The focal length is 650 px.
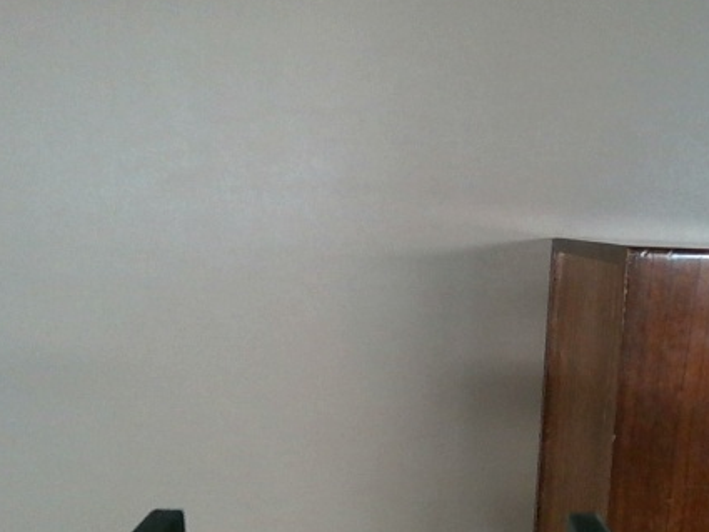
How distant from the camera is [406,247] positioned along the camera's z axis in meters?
0.584

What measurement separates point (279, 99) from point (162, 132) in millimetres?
109

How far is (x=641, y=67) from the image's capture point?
0.555 metres

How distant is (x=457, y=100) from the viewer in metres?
0.572

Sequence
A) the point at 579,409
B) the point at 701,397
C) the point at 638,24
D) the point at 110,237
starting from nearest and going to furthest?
the point at 701,397
the point at 579,409
the point at 638,24
the point at 110,237

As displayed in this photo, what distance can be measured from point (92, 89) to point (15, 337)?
0.239m

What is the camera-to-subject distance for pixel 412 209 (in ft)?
1.909

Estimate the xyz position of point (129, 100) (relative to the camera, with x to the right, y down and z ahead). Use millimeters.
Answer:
(-198, -146, 602)

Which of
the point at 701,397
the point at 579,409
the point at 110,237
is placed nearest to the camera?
the point at 701,397

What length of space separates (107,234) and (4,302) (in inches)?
4.65

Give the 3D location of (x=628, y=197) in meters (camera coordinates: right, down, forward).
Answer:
(0.245, -0.061, 0.562)

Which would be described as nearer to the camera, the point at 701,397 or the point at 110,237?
the point at 701,397

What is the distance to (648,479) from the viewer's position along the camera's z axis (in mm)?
366

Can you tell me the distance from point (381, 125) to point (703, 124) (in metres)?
0.286

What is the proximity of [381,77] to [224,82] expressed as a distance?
0.139m

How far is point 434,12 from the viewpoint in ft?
1.870

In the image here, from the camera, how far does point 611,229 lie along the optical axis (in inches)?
22.24

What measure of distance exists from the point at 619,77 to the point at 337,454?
0.426m

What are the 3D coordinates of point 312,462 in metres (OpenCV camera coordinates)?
(-0.038, 0.185, 0.605)

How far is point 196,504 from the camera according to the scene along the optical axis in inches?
24.36

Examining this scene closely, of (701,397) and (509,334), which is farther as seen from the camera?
(509,334)

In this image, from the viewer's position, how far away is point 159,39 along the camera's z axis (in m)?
0.595
